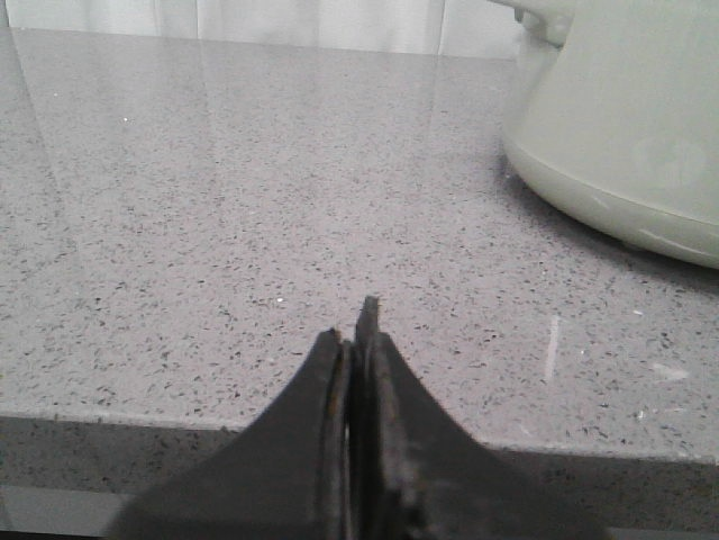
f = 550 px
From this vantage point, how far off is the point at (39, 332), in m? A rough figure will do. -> 0.22 m
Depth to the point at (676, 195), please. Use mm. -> 246 mm
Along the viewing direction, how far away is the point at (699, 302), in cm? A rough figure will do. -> 26 cm
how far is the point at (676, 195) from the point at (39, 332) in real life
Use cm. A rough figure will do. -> 27 cm
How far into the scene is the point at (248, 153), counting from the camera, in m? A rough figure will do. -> 0.39 m
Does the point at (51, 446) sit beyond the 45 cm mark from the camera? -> no
